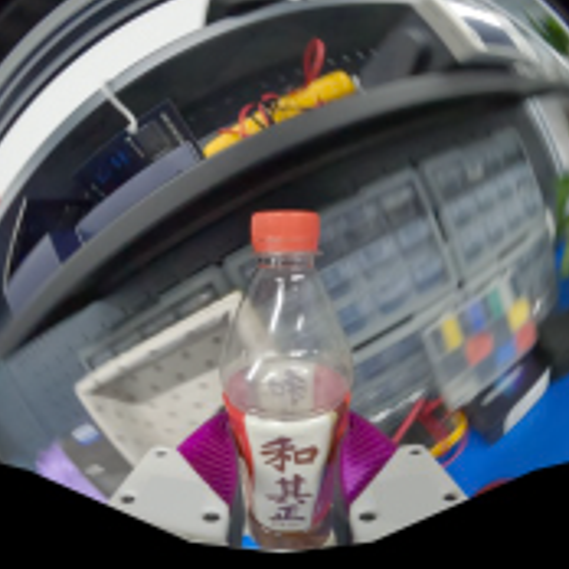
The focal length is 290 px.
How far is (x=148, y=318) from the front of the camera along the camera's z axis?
1.115 feet

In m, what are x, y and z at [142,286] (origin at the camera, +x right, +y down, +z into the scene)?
(-0.278, 0.002, 0.511)

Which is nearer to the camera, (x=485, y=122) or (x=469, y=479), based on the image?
(x=469, y=479)

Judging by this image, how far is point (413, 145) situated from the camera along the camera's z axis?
0.496 metres

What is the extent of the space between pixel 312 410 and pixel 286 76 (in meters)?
0.567

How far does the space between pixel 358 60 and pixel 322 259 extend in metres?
0.451

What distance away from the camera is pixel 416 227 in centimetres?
34.3

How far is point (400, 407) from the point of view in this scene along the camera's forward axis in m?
0.389

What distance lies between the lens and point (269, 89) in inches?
17.66

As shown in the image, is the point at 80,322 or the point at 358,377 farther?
the point at 80,322

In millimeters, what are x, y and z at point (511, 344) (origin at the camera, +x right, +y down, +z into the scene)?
(339, 87, 315)

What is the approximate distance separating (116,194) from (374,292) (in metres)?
0.343

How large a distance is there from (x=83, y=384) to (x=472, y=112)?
2.949 feet

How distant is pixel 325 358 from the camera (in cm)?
9.7

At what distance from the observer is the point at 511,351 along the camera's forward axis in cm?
31.4

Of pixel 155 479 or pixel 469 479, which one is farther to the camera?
pixel 469 479

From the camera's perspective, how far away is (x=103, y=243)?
0.632ft
